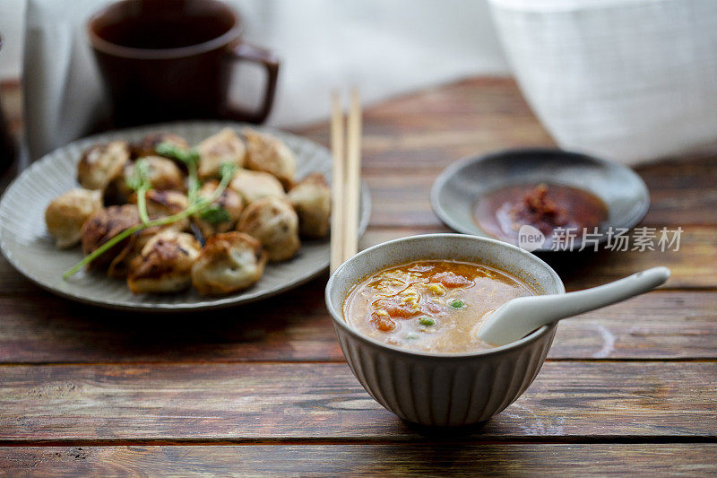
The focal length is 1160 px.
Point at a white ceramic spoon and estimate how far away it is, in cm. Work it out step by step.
Pixel: (562, 307)
Edge pixels: (478, 332), (668, 273)
Size in the image = √((668 - 478)² + (332 - 273)²) = 199 px
True size ≈ 9.6 cm
Distance = focal length × true size / size in the image = 1160 × 9.6 / 199 = 56.0 cm
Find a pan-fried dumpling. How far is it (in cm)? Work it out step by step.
Pixel: (157, 178)
Edge pixels: (106, 191), (181, 170)
Size in the image = √((181 - 106)² + (191 - 170)²) = 78 px
True size ≈ 5.1 cm
Distance = focal length × true size / size in the image = 1160 × 5.1 / 78 = 75.8 cm
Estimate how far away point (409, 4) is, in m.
1.008
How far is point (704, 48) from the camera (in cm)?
80.4
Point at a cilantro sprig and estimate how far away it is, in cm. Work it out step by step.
Pixel: (160, 221)
Edge pixels: (64, 274), (234, 170)
Size in the image = √((234 - 64)² + (274 - 170)²) = 199 px
True size ≈ 12.3 cm
Distance = focal length × true size / size in the image = 1160 × 12.3 / 199 = 71.7 cm
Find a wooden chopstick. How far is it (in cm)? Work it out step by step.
Pixel: (345, 180)
Edge pixels: (343, 261), (354, 89)
Size in the image = √((354 - 343)² + (261 - 89)²) = 172 px
True size ≈ 10.9 cm
Distance = focal length × true size / size in the image = 1160 × 10.9 / 172 = 73.5 cm
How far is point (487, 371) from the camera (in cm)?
55.4
